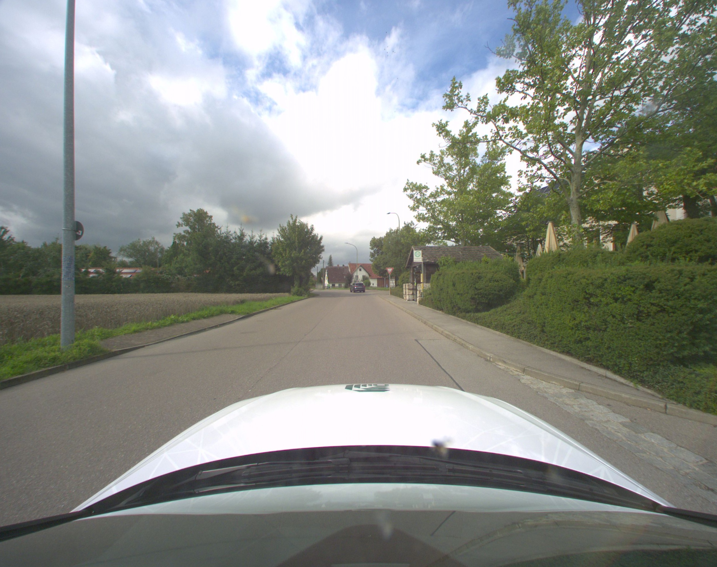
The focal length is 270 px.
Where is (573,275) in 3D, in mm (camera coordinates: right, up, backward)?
(3473, 108, -4432)

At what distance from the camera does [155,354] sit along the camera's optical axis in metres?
6.18

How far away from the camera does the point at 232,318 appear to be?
12.3 metres

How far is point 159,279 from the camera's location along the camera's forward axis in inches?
1278

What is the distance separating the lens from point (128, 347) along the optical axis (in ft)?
21.7

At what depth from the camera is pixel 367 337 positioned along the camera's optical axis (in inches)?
296

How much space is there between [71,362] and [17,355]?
2.85 feet

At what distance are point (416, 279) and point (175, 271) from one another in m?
33.4

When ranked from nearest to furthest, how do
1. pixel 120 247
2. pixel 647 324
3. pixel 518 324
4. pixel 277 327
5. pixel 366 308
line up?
pixel 647 324
pixel 518 324
pixel 277 327
pixel 366 308
pixel 120 247

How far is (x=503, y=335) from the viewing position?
21.9 ft

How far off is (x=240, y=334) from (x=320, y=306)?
1020 cm

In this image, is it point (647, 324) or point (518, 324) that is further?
point (518, 324)

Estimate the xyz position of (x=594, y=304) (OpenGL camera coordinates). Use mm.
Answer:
(3474, -337, -4035)

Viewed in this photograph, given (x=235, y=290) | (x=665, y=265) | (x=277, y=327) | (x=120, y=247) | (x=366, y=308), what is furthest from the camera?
(x=120, y=247)

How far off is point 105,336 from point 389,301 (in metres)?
16.2

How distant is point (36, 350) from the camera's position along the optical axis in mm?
5361

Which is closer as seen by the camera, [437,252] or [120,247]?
[437,252]

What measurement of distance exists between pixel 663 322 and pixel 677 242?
1875 millimetres

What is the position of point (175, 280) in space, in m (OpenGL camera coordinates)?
(-23.46, 0.13, -33.45)

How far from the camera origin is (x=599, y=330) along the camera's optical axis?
3.93 m

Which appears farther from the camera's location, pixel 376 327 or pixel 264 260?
pixel 264 260

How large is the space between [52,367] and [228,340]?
3242mm

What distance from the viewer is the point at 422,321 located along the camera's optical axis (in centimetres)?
1020
